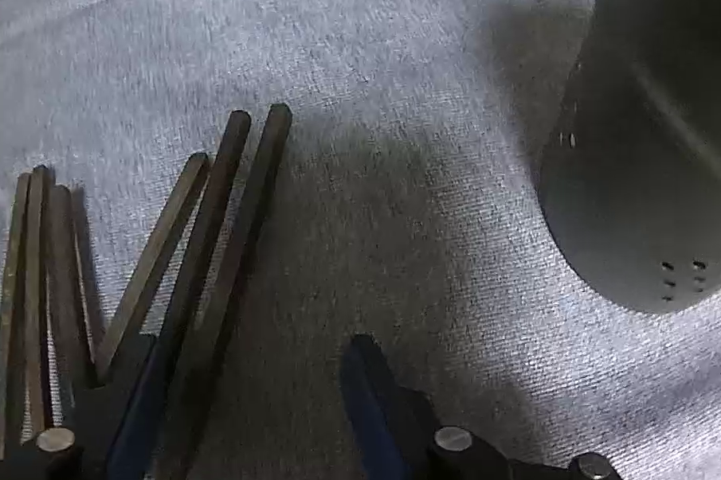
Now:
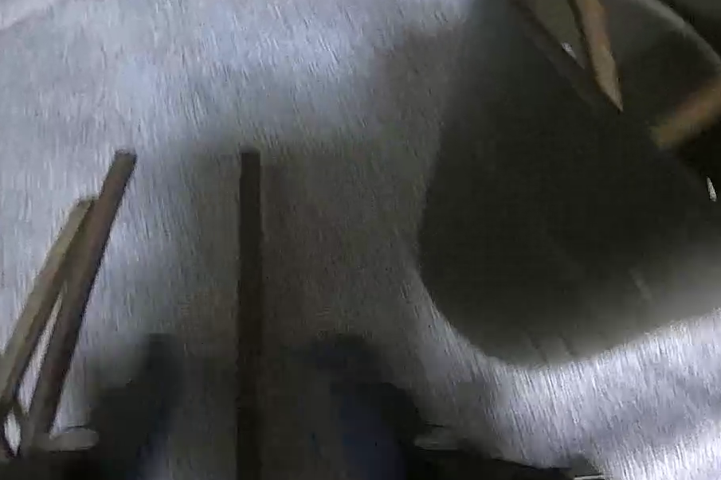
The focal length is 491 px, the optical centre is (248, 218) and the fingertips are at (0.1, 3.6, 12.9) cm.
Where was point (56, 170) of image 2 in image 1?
[168, 136]
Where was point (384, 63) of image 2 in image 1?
[489, 35]
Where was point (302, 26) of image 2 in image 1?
[406, 0]
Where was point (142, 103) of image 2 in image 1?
[256, 70]
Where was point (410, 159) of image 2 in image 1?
[532, 120]
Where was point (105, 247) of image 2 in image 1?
[228, 200]
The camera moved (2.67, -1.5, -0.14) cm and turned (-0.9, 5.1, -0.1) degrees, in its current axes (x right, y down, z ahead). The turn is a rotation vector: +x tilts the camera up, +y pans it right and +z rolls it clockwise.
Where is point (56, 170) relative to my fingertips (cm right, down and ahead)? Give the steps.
In image 1: (168, 136)
Lens distortion: too large to triangulate
Estimated depth ≈ 17.1 cm
Right of the camera ≈ -7.1 cm
Down from the camera ≈ -1.8 cm
From the fingertips = (right, down, depth) - fingertips = (-7.1, -1.8, 17.1) - (0.1, 3.6, 12.9) = (-7.2, -5.4, 4.2) cm
Is that point where the fingertips would close? no
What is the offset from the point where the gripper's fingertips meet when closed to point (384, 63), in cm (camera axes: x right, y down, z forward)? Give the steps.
In image 1: (489, 35)
Lens distortion: too large to triangulate
Estimated depth ≈ 16.2 cm
Right of the camera ≈ 4.8 cm
Down from the camera ≈ -5.5 cm
From the fingertips = (right, down, depth) - fingertips = (4.8, -5.5, 16.2) - (0.1, 3.6, 12.9) = (4.7, -9.1, 3.3) cm
Is that point where the fingertips would close? no
